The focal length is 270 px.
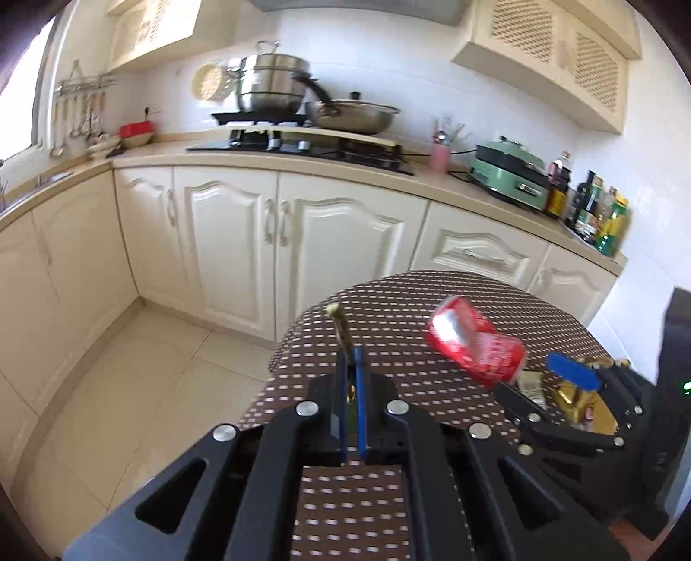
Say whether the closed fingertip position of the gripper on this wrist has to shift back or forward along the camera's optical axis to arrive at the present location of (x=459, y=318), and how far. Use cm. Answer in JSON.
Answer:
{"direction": "forward", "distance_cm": 10.1}

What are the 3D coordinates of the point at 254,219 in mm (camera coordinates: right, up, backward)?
(-273, 202, -727)

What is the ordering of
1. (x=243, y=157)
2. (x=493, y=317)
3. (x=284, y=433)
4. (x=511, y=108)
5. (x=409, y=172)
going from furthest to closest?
1. (x=511, y=108)
2. (x=409, y=172)
3. (x=243, y=157)
4. (x=493, y=317)
5. (x=284, y=433)

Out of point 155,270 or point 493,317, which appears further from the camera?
point 155,270

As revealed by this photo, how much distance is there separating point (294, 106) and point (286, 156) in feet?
1.179

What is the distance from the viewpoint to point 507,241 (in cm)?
62.9

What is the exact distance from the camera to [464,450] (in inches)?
2.45

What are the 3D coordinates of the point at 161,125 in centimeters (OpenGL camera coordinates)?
(-110.3, 96.5, -105.8)

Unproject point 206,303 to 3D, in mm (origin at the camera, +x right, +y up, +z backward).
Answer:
(-574, -63, -972)

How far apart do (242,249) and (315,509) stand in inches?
30.93

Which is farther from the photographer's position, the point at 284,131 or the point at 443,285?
the point at 284,131

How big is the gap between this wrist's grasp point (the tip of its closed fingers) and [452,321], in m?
0.137

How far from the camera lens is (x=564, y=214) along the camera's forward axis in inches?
30.04

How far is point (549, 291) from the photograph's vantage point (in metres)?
0.675

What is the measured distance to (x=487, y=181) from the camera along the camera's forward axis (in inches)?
28.18

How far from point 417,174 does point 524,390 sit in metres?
0.654

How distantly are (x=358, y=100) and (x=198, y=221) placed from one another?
2.093ft

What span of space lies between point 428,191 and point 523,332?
420 mm

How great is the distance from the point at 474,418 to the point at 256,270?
2.551ft

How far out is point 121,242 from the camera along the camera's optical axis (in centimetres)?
85.3

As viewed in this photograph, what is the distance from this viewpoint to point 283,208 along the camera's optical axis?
0.695 m

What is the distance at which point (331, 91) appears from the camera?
90.5 cm

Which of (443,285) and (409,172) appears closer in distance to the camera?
(443,285)

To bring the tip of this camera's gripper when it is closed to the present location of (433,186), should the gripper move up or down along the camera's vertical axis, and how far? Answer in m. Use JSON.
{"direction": "up", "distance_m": 0.284}

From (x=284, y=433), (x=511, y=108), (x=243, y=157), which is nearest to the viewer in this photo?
(x=284, y=433)

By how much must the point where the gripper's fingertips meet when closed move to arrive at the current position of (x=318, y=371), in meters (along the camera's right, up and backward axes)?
(-0.024, -0.037, -0.090)

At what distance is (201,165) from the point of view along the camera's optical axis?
25.50 inches
